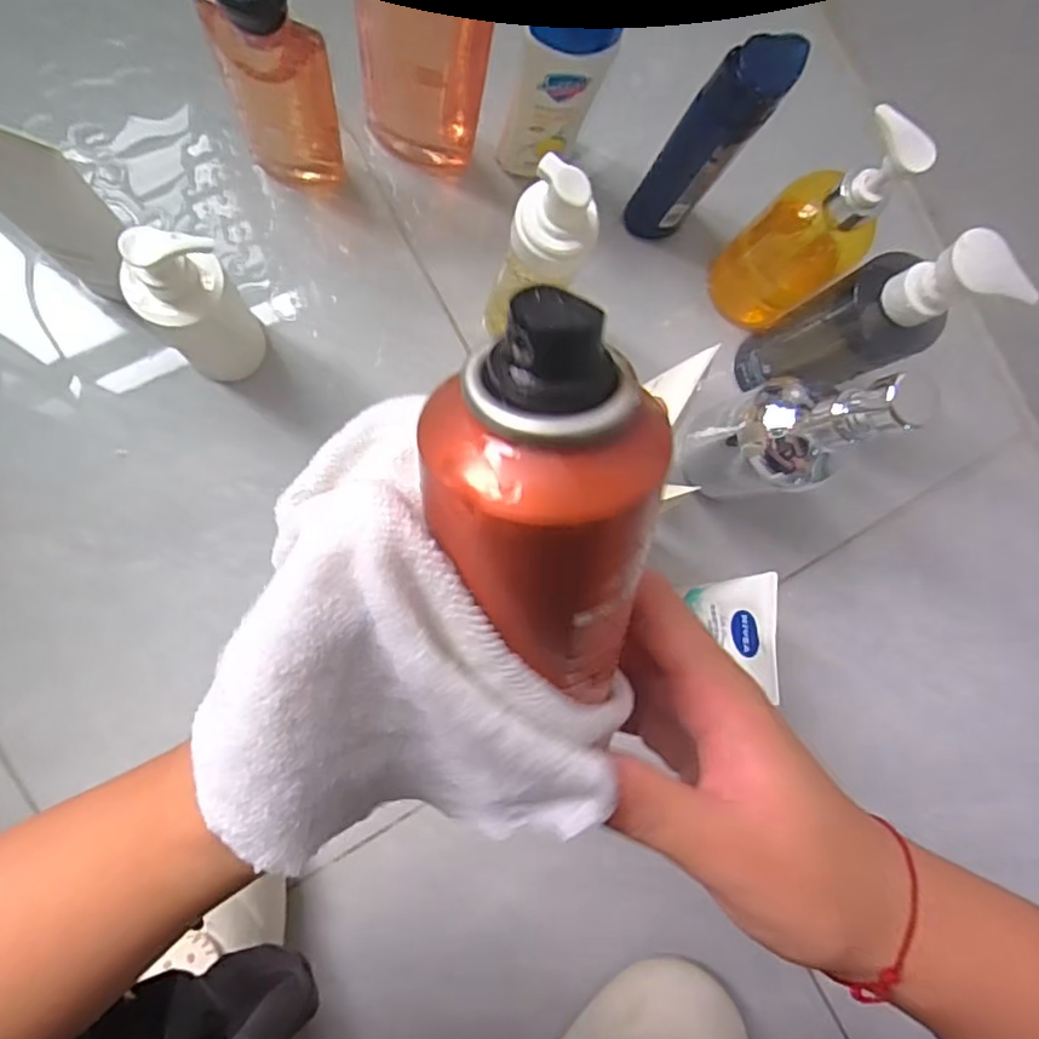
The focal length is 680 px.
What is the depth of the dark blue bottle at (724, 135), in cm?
44.6
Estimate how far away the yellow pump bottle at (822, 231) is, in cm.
44.8
